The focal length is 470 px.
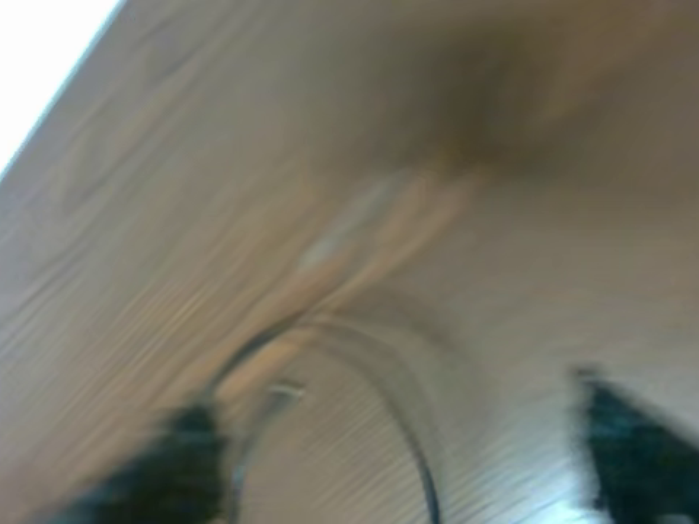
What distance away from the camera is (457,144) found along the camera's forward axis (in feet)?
0.881

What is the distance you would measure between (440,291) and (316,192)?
0.354 feet

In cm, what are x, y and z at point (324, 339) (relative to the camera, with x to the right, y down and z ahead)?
(-1.5, 5.0, 30.7)

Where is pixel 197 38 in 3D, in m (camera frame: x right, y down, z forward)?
(-0.120, -0.178, 0.383)

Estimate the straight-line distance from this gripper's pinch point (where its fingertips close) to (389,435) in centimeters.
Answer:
19.9

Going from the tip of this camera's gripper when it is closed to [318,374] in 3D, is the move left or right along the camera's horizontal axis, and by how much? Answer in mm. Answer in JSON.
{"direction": "left", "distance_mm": 27}

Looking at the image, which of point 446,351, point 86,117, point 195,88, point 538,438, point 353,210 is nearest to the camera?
point 538,438

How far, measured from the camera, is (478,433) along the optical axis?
0.254 metres

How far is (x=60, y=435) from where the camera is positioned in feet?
1.441

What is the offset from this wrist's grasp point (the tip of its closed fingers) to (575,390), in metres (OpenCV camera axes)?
(0.107, 0.031, 0.136)

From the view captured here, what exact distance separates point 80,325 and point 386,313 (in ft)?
0.980

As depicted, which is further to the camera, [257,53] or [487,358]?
[257,53]

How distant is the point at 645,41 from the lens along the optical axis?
0.727ft

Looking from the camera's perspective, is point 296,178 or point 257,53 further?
point 257,53

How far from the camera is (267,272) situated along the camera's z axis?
1.095 ft

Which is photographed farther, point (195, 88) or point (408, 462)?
point (195, 88)

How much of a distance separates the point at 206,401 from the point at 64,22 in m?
0.344

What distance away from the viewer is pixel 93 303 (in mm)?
427

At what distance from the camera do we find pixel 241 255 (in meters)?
0.346

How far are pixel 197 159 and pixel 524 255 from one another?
0.258m

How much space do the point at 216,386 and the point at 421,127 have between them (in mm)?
232

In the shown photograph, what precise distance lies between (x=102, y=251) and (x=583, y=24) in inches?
15.82

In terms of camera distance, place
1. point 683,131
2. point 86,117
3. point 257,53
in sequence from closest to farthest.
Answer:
point 683,131
point 257,53
point 86,117

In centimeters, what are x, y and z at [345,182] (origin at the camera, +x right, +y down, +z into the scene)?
(-0.1, -5.1, 30.6)

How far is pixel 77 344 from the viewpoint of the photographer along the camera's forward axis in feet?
1.426

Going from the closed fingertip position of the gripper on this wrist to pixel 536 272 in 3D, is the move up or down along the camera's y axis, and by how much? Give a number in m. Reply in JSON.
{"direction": "up", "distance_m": 0.029}

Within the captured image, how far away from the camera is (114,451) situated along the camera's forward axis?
40.3cm
